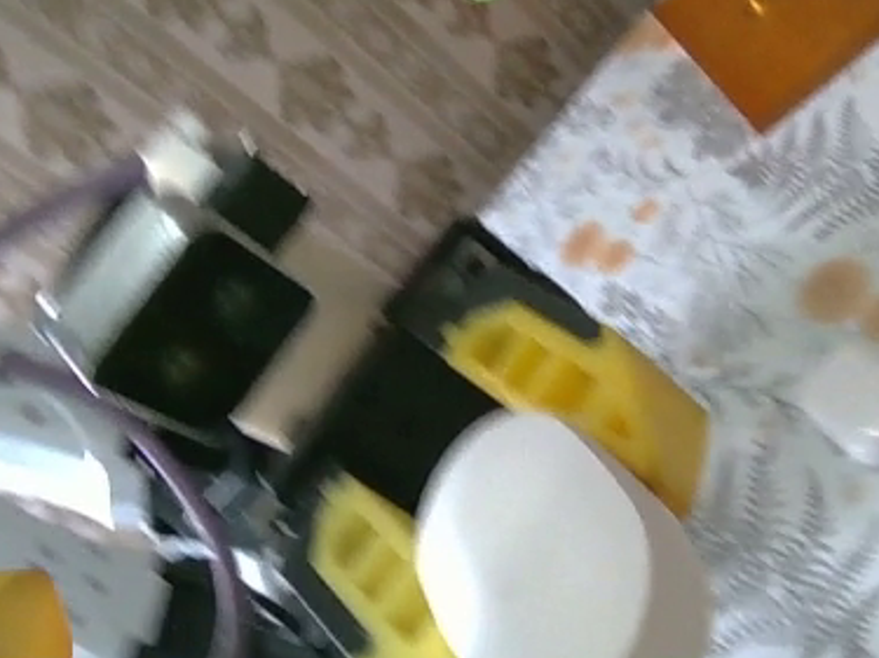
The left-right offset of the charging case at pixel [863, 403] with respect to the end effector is 16.0 cm to the right.
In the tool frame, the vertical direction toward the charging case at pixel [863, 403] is down.
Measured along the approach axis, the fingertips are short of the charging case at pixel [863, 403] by 27.5 cm.
